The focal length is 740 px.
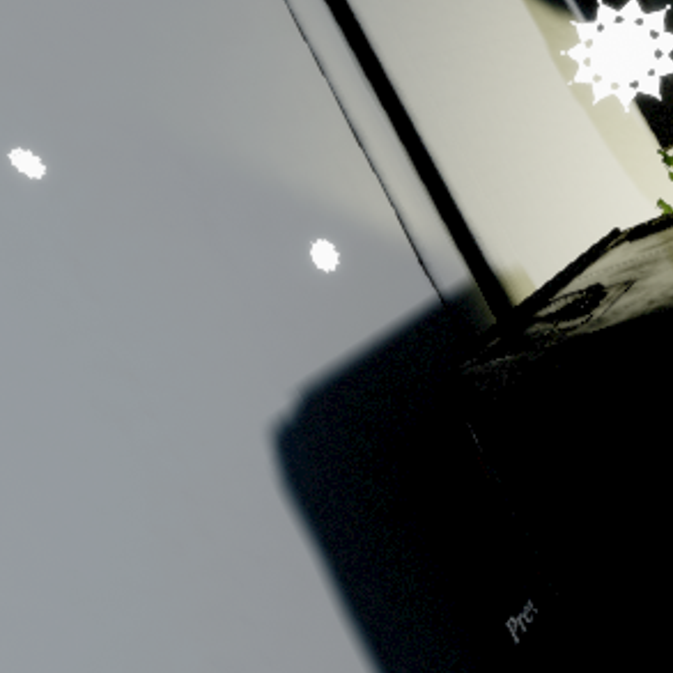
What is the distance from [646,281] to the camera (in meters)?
3.35

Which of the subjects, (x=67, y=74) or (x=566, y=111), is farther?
(x=566, y=111)

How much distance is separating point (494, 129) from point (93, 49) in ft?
11.8

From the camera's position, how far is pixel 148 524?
140 inches

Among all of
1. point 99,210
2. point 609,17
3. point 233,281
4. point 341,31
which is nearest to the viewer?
point 609,17

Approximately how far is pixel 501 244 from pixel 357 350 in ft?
5.40

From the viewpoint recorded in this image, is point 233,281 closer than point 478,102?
Yes

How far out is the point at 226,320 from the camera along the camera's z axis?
4.17 metres

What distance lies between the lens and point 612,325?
293 cm

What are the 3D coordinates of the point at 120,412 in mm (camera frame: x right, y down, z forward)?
(-1056, 349, 3593)

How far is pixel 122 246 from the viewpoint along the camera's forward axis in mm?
3812

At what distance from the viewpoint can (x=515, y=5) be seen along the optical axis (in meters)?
7.33

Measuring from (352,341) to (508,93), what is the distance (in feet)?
10.7

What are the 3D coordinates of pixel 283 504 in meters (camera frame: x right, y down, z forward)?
(-0.30, 0.86, 4.13)

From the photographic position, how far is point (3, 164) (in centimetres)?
345

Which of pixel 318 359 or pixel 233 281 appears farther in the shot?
pixel 318 359

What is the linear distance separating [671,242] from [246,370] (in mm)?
2321

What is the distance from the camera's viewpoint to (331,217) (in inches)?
196

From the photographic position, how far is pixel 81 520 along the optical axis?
11.0 feet

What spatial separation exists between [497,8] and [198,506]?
5686 millimetres

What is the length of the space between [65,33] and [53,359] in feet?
6.30

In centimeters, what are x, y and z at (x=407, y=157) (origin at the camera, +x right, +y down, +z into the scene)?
(55, -141, 563)

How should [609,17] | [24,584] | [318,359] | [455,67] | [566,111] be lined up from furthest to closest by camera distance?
[566,111]
[455,67]
[318,359]
[24,584]
[609,17]
